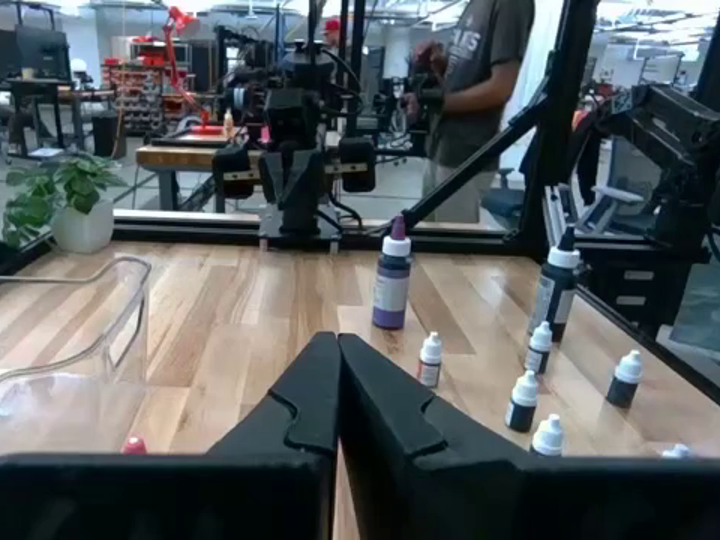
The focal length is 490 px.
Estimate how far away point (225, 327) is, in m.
0.518
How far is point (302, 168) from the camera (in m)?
0.536
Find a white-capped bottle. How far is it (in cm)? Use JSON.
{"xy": [521, 413], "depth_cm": 38.6}
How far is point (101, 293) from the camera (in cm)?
56.5
